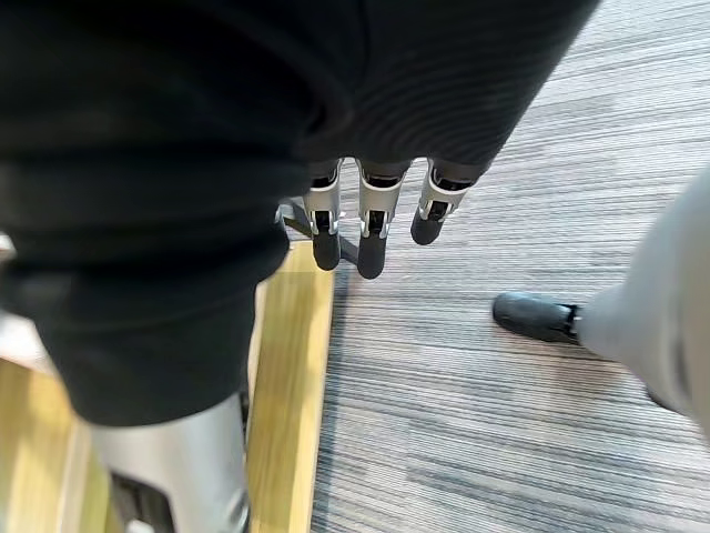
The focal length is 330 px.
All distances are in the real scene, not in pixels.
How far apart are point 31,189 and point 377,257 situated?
14.6 cm

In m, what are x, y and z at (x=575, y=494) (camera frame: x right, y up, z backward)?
(0.307, -0.286, -0.442)

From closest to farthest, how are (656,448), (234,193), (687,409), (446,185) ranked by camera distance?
(234,193), (446,185), (687,409), (656,448)

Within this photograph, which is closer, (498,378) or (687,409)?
(687,409)

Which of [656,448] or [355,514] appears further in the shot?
[355,514]

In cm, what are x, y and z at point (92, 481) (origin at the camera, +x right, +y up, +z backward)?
(-18.0, -14.4, -23.7)

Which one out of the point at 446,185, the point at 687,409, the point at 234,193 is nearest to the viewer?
the point at 234,193

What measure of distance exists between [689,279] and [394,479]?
509 millimetres

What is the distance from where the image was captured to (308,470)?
502 millimetres

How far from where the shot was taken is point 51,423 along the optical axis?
9.56 inches

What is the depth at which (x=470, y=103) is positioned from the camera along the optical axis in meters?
0.060

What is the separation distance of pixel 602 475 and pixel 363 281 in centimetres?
43.8

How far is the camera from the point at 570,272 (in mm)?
482

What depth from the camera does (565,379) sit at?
46.6 centimetres

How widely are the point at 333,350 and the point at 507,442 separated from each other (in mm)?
310

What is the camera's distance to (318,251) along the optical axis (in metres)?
0.159

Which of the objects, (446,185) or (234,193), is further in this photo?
(446,185)

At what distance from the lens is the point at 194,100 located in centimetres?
3.7

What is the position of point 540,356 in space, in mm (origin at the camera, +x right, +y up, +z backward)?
(282, -111, -482)

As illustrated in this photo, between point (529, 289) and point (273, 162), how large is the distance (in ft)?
1.762

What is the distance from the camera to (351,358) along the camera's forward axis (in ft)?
1.986

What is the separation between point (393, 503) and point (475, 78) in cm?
61.8

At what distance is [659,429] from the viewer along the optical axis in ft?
1.366
